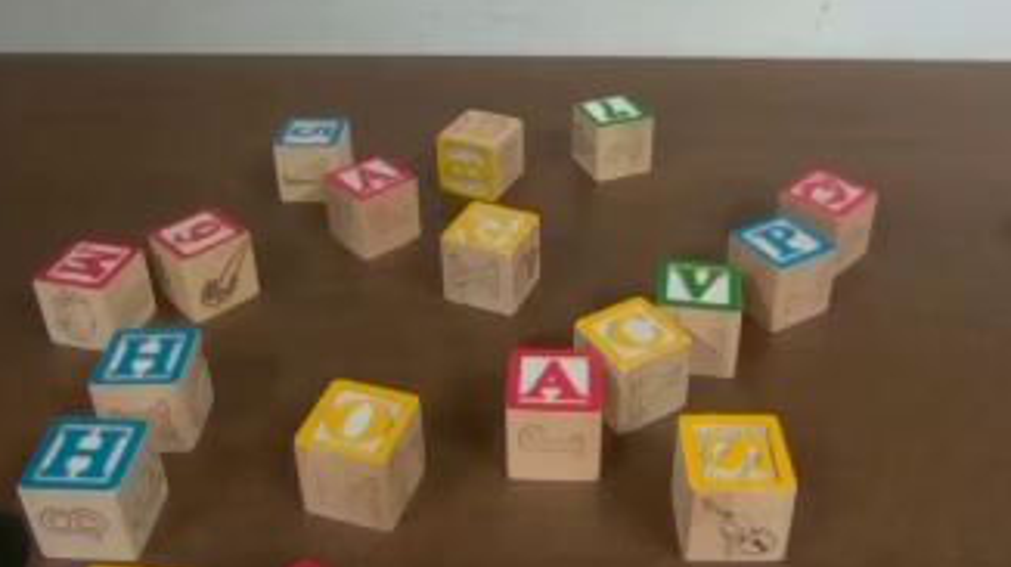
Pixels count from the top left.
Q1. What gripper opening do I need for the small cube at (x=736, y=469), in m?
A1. Something like 0.034 meters.

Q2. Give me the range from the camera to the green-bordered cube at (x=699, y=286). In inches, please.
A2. Around 14.4 inches.

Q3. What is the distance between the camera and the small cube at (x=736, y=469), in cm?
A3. Roughly 28.9 centimeters from the viewpoint.

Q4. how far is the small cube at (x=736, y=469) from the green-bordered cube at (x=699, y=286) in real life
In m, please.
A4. Roughly 0.089 meters.

